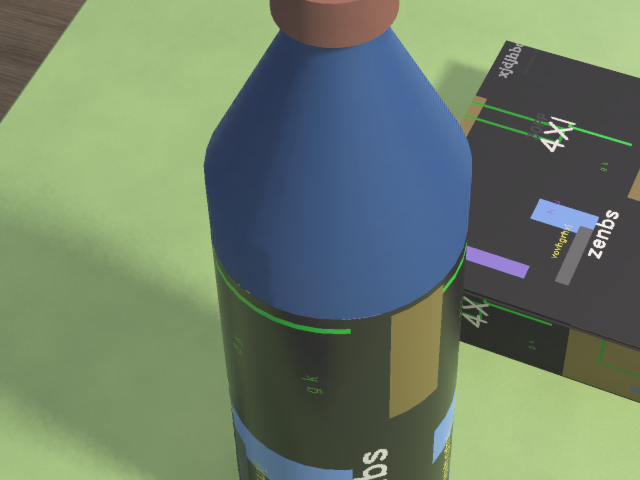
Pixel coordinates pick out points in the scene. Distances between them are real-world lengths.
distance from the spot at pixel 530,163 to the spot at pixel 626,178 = 3 cm
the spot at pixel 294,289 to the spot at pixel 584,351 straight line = 17 cm
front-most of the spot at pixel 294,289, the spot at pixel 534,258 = the spot at pixel 294,289
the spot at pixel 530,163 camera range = 57 cm
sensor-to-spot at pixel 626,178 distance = 56 cm
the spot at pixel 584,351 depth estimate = 52 cm
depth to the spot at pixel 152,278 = 57 cm
